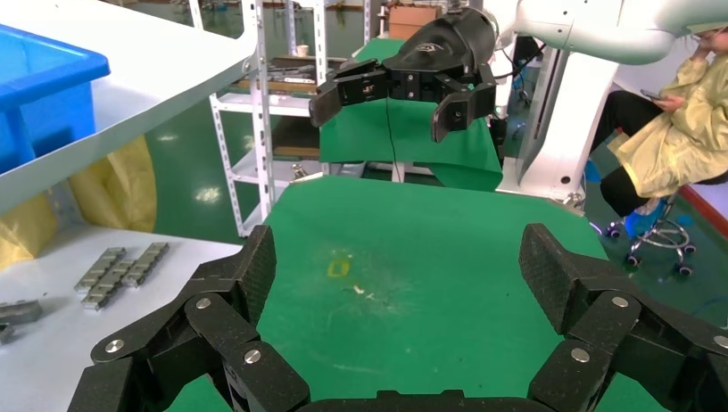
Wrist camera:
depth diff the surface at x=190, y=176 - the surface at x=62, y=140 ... 198.5 cm
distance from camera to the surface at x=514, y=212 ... 73.9 cm
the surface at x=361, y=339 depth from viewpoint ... 47.5 cm
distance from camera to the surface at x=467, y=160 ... 132.2 cm
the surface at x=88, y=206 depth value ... 80.0 cm
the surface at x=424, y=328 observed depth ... 49.5 cm
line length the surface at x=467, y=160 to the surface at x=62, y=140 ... 115.7 cm
